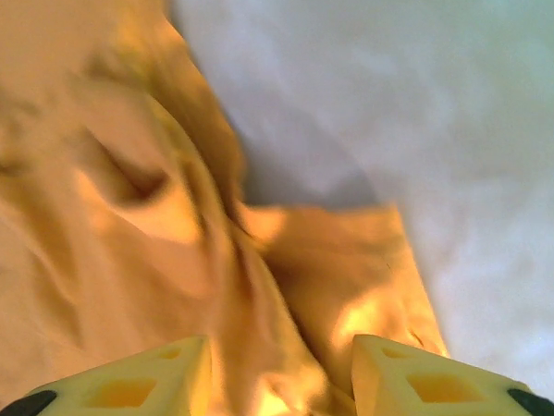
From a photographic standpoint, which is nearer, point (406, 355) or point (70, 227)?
point (406, 355)

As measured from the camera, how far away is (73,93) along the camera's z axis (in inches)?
8.16

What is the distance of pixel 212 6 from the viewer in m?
0.167

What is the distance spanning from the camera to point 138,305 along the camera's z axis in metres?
0.171

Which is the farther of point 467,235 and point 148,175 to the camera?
point 148,175

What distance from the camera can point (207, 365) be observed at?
0.091 metres

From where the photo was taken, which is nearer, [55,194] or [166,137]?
[166,137]

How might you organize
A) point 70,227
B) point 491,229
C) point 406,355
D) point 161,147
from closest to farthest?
point 406,355, point 491,229, point 161,147, point 70,227

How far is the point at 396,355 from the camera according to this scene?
0.077 metres

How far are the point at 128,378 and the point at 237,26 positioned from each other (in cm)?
14.8

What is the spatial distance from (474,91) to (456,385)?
3.98 inches

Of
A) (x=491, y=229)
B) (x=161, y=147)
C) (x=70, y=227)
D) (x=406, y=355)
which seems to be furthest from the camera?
(x=70, y=227)

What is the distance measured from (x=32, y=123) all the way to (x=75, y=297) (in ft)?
0.367

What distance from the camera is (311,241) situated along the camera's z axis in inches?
5.99

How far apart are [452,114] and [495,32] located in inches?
1.13

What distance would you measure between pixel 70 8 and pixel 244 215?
160 mm

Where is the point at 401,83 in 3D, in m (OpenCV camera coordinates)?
(0.047, -0.047, 0.137)

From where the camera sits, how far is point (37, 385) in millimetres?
252

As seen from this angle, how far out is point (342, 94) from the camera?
0.480ft

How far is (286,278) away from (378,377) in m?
0.085

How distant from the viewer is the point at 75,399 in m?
0.061

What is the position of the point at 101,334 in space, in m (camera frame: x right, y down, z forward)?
(-0.099, 0.071, 0.203)

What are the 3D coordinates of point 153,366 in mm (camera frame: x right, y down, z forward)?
(-25, 32, 72)
